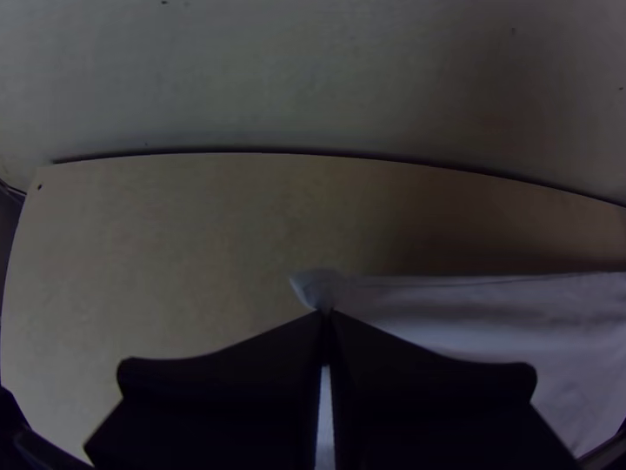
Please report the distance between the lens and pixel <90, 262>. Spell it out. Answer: Two hundred five millimetres.
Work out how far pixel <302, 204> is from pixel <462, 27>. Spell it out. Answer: One hundred seventy-six millimetres.
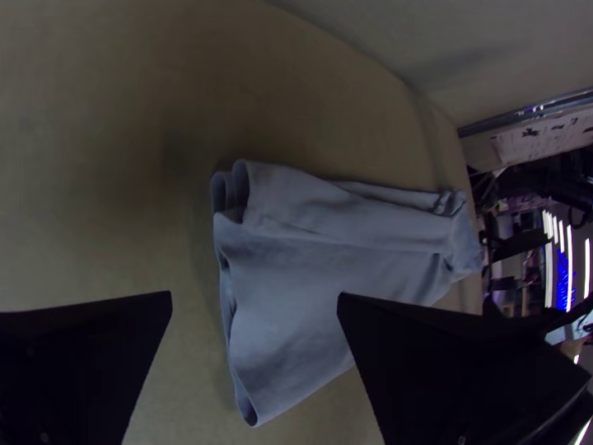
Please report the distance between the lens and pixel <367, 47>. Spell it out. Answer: Four hundred twelve millimetres.
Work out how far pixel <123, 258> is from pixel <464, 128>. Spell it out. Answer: One thousand one hundred eight millimetres.
